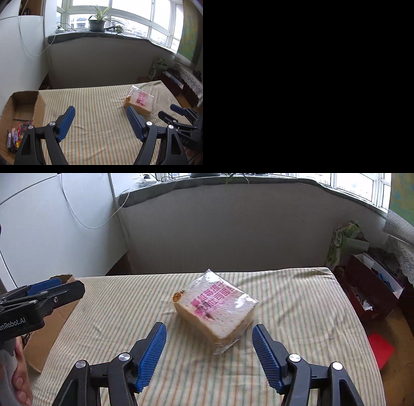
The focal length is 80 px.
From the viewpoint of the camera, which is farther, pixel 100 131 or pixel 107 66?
pixel 107 66

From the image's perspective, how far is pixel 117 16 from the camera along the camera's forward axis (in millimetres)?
1048

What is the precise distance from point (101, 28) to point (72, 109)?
0.70m

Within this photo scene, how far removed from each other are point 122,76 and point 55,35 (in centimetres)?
74.9

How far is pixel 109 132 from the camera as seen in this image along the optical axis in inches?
7.81

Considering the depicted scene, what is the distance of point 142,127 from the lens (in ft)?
0.21

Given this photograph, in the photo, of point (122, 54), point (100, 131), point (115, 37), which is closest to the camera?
point (100, 131)

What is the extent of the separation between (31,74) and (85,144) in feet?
1.65

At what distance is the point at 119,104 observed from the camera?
0.28m

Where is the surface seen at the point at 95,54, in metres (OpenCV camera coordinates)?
(-0.045, -0.236, 0.651)

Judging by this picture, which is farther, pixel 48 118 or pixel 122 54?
pixel 122 54

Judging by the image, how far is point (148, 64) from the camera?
814mm

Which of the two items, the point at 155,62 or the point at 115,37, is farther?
the point at 155,62

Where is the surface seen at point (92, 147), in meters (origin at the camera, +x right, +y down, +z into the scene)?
(-0.022, 0.163, 0.160)

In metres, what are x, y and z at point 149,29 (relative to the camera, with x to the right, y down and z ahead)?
(0.965, -1.078, 1.205)

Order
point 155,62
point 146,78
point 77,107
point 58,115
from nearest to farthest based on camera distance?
point 58,115 < point 77,107 < point 155,62 < point 146,78

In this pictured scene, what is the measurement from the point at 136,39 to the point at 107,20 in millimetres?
306

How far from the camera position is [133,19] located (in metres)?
1.07

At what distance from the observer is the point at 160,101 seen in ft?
0.97

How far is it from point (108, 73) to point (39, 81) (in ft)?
2.03

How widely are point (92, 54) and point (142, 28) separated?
134.2 cm

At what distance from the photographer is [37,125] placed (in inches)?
5.81

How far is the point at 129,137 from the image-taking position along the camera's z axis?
0.18 metres
